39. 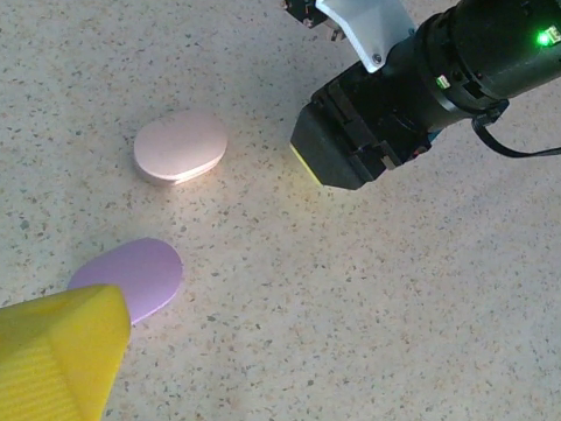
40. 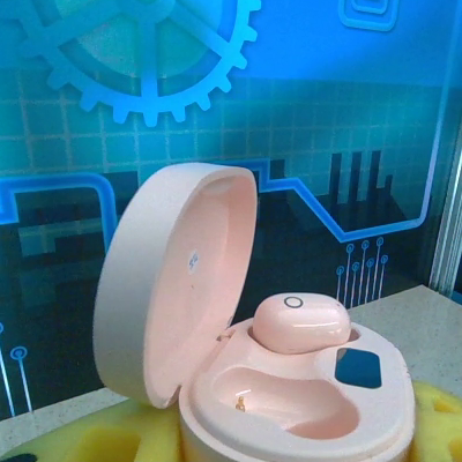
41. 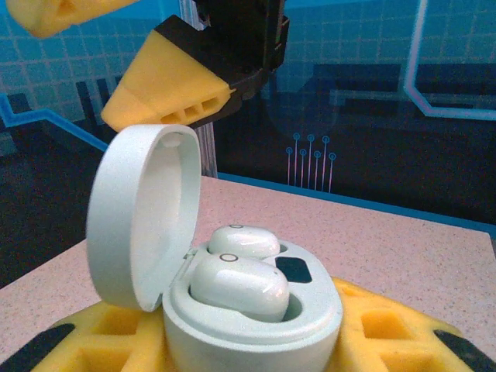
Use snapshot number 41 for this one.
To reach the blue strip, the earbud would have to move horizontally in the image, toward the right.
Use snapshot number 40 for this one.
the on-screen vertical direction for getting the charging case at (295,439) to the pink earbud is up
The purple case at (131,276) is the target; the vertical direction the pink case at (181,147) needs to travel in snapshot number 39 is down.
